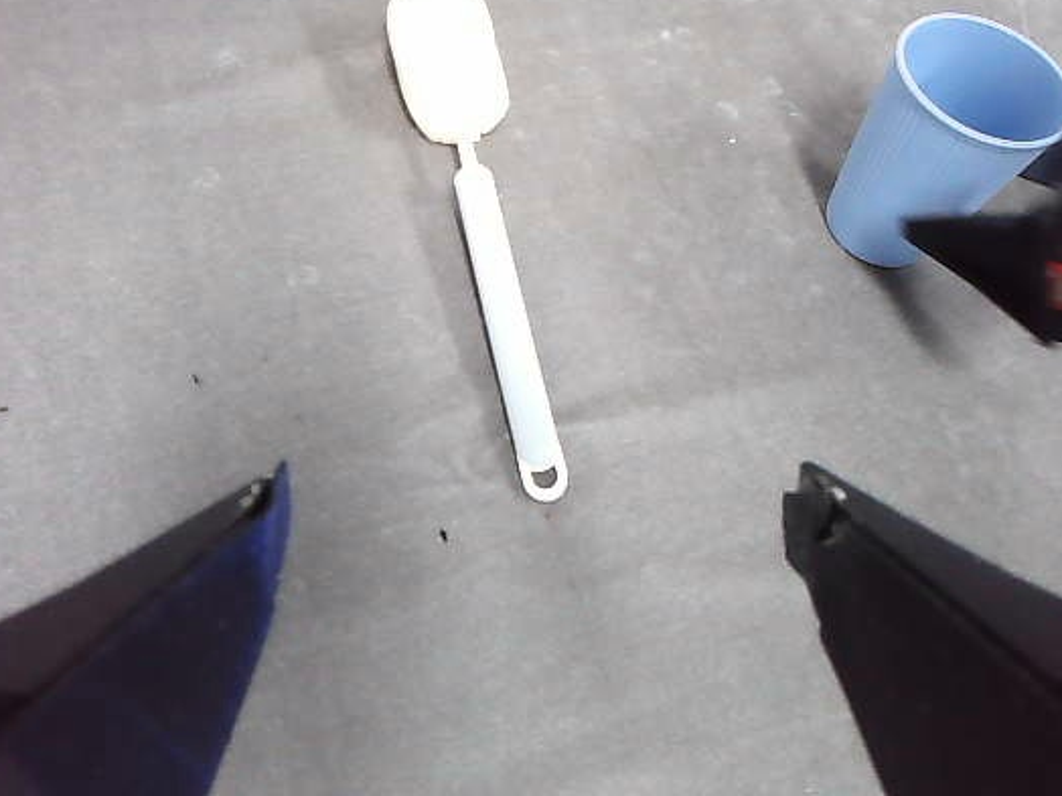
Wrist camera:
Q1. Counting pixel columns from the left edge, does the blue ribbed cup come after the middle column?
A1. Yes.

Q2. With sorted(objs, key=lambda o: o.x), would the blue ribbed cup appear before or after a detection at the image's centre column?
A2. After.

